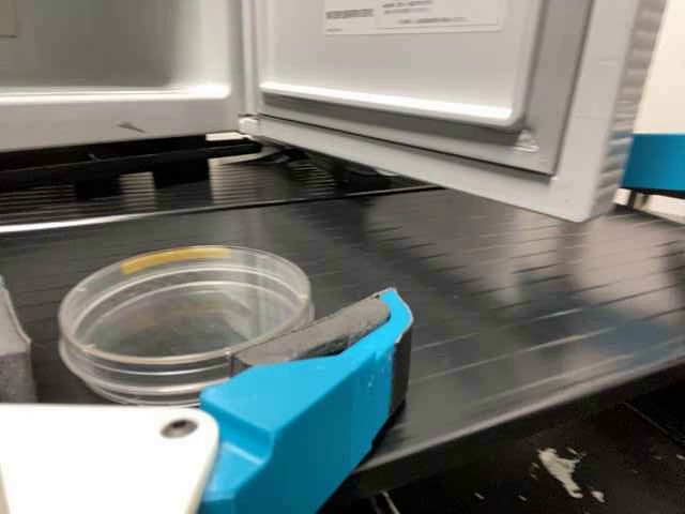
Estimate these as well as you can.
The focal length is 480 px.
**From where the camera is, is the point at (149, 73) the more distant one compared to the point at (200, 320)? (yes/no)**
yes

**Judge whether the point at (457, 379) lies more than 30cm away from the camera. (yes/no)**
no

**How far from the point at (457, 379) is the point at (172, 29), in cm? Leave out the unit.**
48.8

